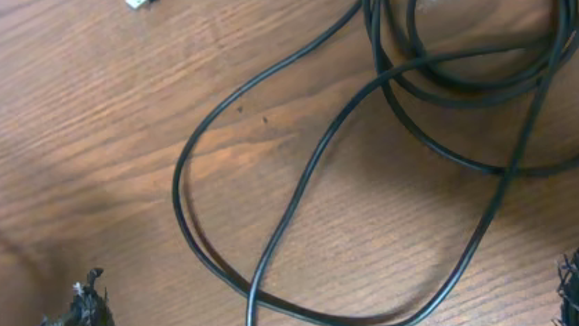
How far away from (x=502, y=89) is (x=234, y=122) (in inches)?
6.45

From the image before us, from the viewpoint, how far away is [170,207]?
11.70 inches

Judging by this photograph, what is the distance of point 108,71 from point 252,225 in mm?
169

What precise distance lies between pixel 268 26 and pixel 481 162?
164 mm

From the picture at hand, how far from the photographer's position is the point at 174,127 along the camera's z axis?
1.019ft

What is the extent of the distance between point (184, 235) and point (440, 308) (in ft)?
0.52

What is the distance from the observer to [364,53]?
0.903ft

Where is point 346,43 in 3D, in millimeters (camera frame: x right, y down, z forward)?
(36, -75, 281)

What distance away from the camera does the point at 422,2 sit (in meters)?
0.27

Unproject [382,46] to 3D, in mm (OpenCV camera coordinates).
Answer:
(57, -72, 272)

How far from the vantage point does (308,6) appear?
0.30 metres

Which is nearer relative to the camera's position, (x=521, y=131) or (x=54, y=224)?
(x=521, y=131)

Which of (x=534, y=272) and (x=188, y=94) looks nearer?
(x=534, y=272)

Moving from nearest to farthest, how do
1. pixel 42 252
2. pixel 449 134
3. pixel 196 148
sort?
pixel 449 134, pixel 196 148, pixel 42 252

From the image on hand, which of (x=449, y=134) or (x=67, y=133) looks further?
(x=67, y=133)

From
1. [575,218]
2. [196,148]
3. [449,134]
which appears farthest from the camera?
[196,148]

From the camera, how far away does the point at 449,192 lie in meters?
0.24

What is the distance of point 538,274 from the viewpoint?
21.4 centimetres

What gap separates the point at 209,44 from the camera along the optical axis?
0.32 m

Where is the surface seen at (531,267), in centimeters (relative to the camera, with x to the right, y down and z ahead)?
(12.2, 5.2, 21.6)

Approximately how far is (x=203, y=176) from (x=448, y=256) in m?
0.16

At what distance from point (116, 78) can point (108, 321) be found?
0.27 meters

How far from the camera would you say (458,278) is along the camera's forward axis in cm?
21.2
